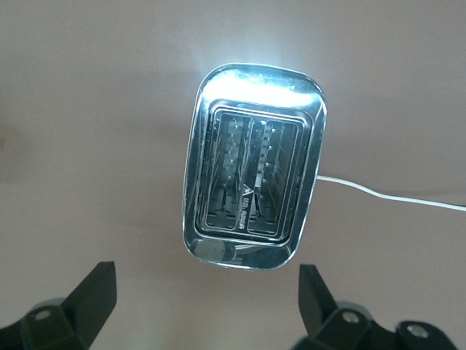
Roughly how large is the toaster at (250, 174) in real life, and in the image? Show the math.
Physical span ~ 24.7 cm
Edge pixels: (236, 267), (267, 66)
Span in pixels = sqrt((267 - 236)**2 + (267 - 66)**2) = 203 px
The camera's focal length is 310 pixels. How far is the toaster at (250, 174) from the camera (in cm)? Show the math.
Depth = focal length * physical span / span in pixels = 310 * 24.7 / 203 = 37.7 cm
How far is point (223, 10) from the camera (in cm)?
49.9
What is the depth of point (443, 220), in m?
0.569
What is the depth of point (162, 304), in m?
0.618
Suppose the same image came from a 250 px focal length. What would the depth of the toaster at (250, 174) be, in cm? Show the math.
Depth = focal length * physical span / span in pixels = 250 * 24.7 / 203 = 30.4 cm
